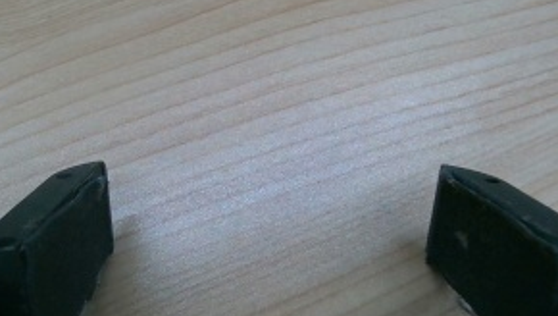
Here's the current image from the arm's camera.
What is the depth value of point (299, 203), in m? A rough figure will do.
0.11 metres
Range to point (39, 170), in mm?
110 millimetres
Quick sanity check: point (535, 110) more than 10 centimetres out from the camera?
yes
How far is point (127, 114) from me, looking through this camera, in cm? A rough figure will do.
12 centimetres
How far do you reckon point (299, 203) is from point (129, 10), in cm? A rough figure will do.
9 centimetres
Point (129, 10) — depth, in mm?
140 millimetres
